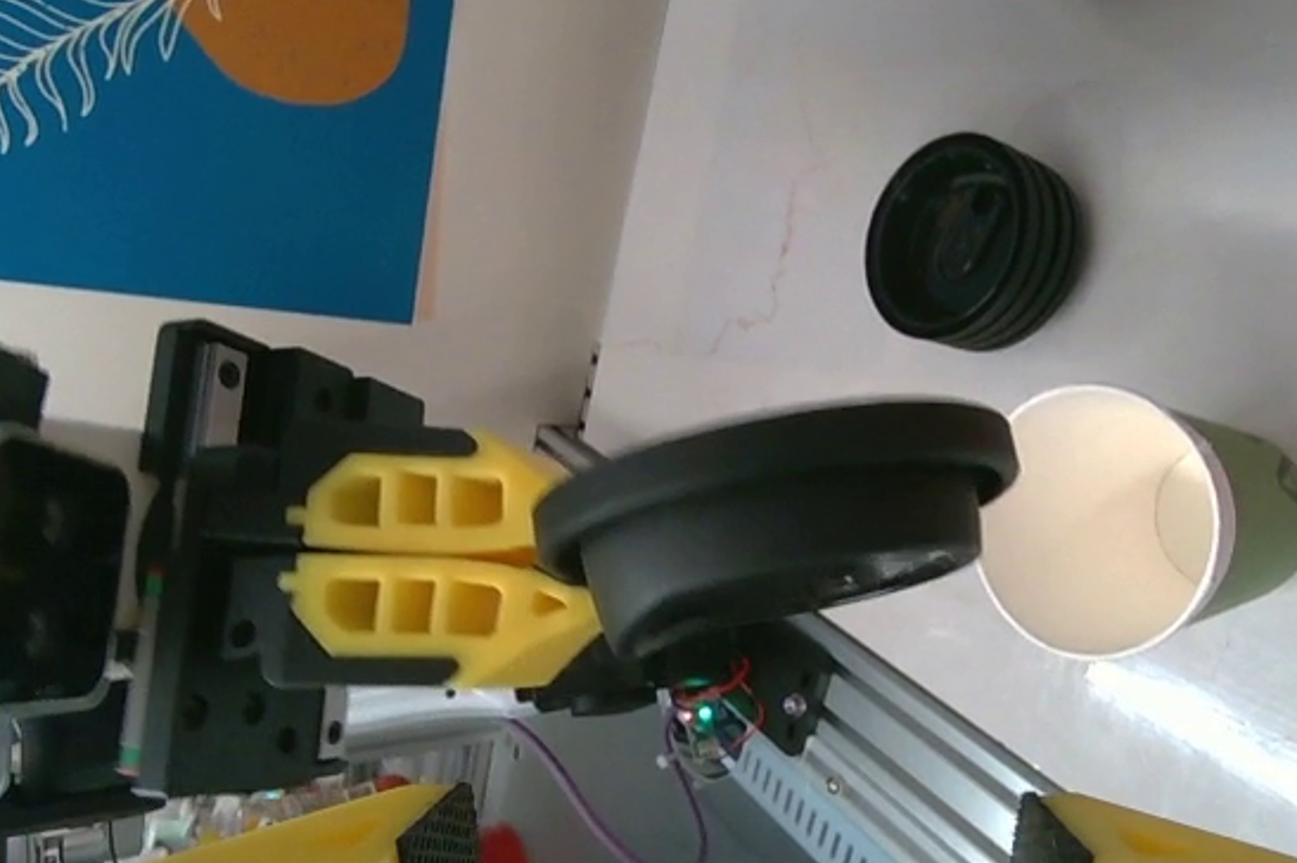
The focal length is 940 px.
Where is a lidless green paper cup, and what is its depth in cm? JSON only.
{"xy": [1146, 520], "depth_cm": 38.0}
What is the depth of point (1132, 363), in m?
0.396
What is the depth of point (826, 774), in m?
0.544
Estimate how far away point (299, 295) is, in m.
0.682
